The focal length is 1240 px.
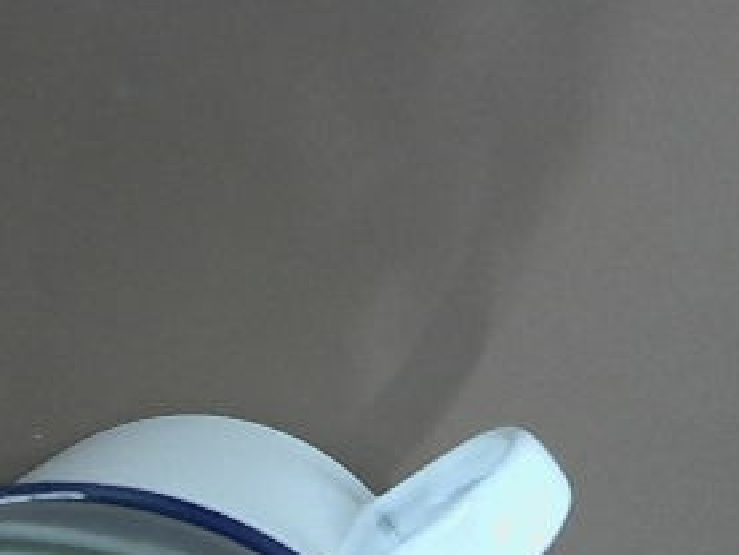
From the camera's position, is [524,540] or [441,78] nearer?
[524,540]

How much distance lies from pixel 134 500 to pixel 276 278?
8.1 centimetres

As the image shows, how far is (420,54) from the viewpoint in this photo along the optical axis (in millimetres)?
247

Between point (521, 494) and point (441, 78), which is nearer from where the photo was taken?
point (521, 494)

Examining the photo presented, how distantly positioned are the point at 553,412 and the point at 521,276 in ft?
0.093

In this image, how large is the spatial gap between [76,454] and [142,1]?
9.1 cm

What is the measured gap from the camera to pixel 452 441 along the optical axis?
0.251m

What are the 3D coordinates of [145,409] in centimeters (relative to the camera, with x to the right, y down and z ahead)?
(-4.5, 2.7, 25.4)

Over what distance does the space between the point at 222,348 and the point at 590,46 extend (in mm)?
95

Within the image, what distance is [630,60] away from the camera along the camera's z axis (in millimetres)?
245

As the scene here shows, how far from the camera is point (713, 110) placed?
0.245 m

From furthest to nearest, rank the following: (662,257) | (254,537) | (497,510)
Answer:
1. (662,257)
2. (497,510)
3. (254,537)

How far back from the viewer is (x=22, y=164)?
0.253 meters

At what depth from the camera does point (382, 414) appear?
0.251 meters

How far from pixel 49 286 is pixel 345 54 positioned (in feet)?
0.249

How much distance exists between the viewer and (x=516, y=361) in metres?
0.250

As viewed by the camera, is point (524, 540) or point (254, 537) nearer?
point (254, 537)

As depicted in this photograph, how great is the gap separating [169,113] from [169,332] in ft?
0.144

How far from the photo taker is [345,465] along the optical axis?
0.828 ft

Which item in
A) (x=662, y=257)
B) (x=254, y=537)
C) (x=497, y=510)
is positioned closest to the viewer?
(x=254, y=537)

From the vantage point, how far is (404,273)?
0.250 metres

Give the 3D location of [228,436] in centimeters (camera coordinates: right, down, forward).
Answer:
(-2.8, 3.1, 24.5)

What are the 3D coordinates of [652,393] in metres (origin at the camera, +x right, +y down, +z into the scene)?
(0.057, 0.023, 0.249)
